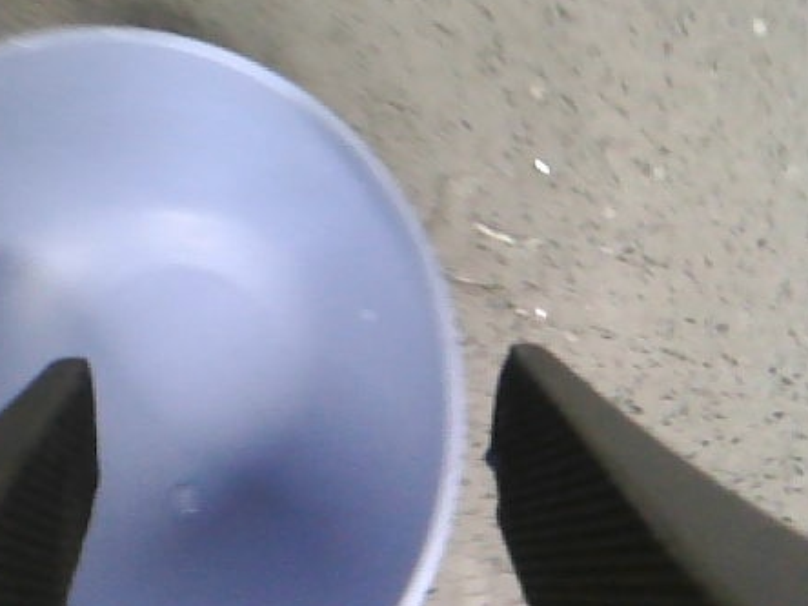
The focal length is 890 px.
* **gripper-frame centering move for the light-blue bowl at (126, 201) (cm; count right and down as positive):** -4.7, 2.3
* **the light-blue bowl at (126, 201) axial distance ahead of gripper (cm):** 13.0
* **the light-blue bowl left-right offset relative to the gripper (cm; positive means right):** -4.7
